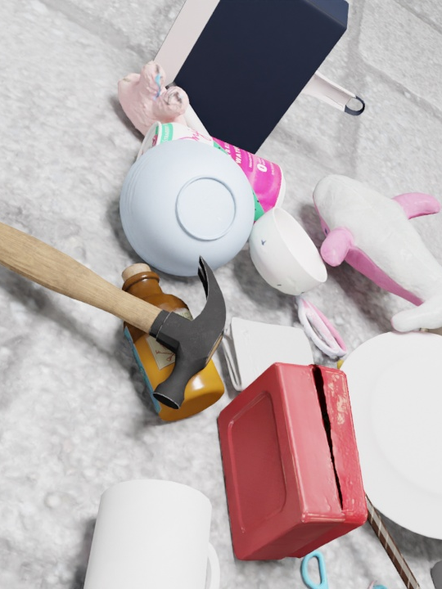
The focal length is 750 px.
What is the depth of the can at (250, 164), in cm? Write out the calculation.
Edge pixels: (149, 129), (280, 202)
Real size ≈ 17.8 cm
Size in the image = √((280 − 149)² + (202 − 129)²) = 150 px
Depth = focal length × real size / size in the image = 750 × 17.8 / 150 = 89.0 cm
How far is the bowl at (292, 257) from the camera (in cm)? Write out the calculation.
Edge pixels: (265, 212), (309, 290)
Real size ≈ 10.4 cm
Size in the image = √((309 − 265)² + (290 − 212)²) = 90 px
Depth = focal length × real size / size in the image = 750 × 10.4 / 90 = 86.7 cm
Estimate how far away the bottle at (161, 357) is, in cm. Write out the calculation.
Edge pixels: (130, 265), (196, 414)
Real size ≈ 16.0 cm
Size in the image = √((196 − 130)² + (414 − 265)²) = 163 px
Depth = focal length × real size / size in the image = 750 × 16.0 / 163 = 73.6 cm
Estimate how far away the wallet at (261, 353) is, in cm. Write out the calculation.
Edge pixels: (222, 352), (312, 352)
Real size ≈ 9.9 cm
Size in the image = 312 − 222 = 90 px
Depth = focal length × real size / size in the image = 750 × 9.9 / 90 = 82.5 cm
